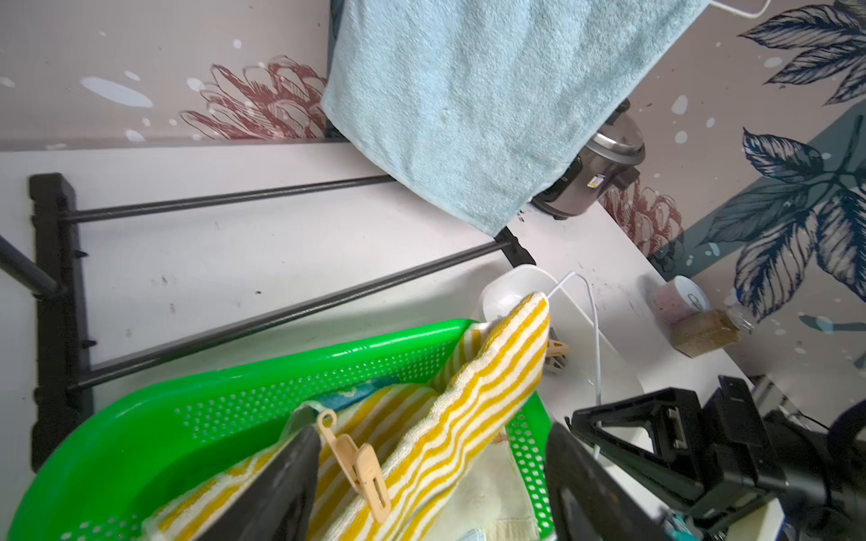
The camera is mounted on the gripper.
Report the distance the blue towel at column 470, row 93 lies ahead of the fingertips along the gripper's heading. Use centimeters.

34.2 cm

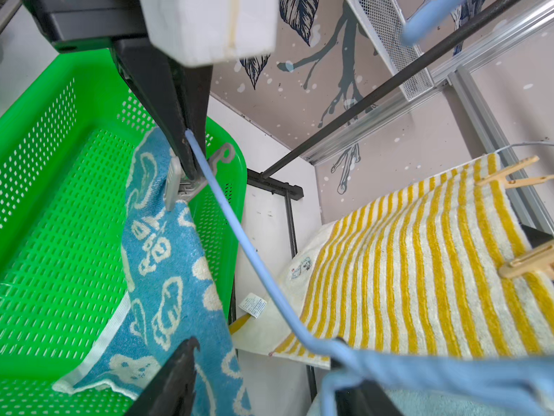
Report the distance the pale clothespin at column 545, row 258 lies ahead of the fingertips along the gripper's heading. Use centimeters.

8.4 cm

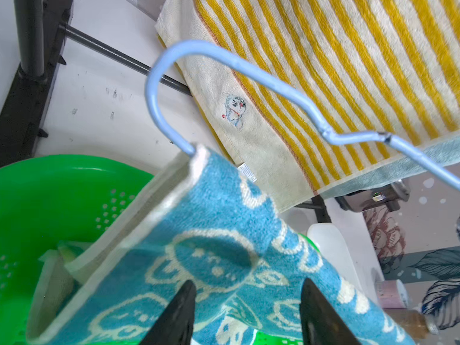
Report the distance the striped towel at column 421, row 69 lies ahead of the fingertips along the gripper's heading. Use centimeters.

15.1 cm

